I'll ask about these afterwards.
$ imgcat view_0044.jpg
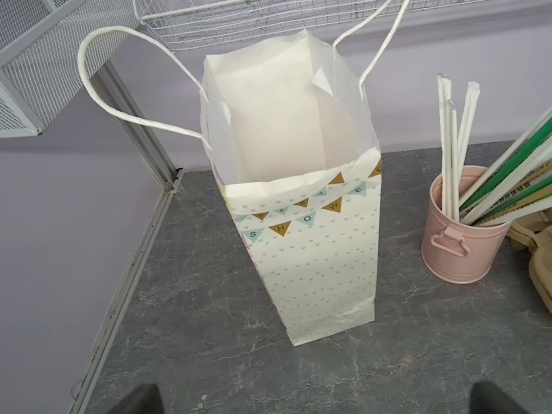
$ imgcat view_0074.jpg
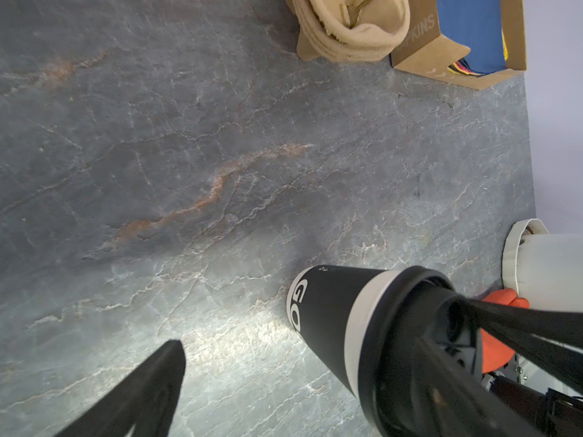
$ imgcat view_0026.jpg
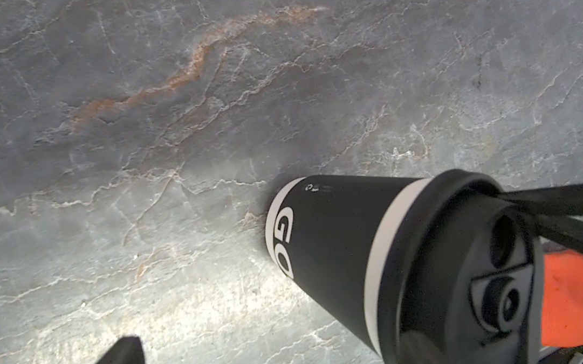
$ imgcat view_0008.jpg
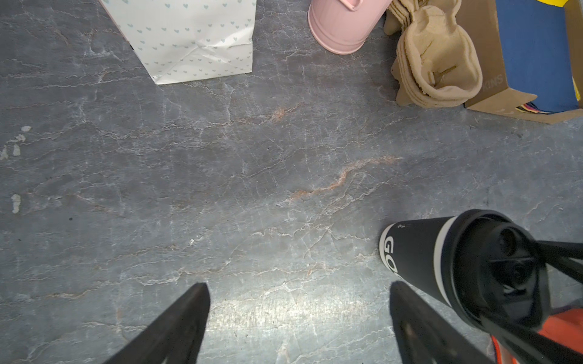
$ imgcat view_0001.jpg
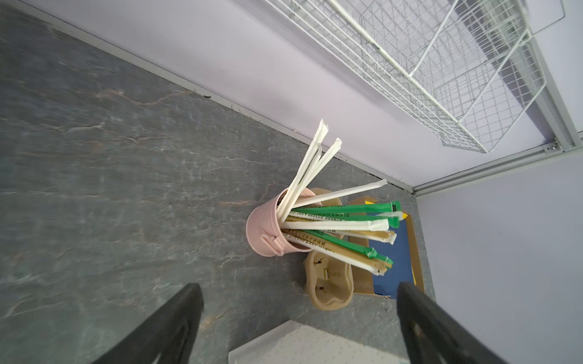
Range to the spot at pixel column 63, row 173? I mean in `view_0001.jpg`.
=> Close to 0.264 m.
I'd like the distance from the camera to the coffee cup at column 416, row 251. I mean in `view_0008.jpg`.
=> I'd estimate 0.192 m.
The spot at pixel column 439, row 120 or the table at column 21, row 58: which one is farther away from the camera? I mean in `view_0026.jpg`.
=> The spot at pixel column 439, row 120, it's more distant.
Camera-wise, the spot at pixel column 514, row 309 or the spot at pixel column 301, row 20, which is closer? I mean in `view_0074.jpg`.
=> That's the spot at pixel column 514, row 309.
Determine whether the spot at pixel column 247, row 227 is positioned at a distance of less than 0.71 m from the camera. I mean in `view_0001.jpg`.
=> Yes.
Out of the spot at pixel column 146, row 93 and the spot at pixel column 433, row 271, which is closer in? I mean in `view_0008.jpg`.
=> I'd say the spot at pixel column 433, row 271.
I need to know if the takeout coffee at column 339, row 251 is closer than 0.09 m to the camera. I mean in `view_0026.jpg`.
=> No.
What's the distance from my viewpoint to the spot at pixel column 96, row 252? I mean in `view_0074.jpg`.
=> It's roughly 0.159 m from the lens.
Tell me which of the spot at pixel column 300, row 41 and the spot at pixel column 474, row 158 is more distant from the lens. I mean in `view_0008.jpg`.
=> The spot at pixel column 474, row 158.
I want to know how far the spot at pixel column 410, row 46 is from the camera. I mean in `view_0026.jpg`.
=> That's 0.286 m.
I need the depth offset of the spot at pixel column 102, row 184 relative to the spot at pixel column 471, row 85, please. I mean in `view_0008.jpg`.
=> Around -0.052 m, I think.
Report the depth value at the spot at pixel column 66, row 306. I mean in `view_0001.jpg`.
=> Approximately 0.231 m.
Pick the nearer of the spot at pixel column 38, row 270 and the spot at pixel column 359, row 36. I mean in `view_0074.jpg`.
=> The spot at pixel column 38, row 270 is in front.
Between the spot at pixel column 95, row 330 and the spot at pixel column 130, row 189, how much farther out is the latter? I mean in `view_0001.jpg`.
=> Around 0.060 m, I think.
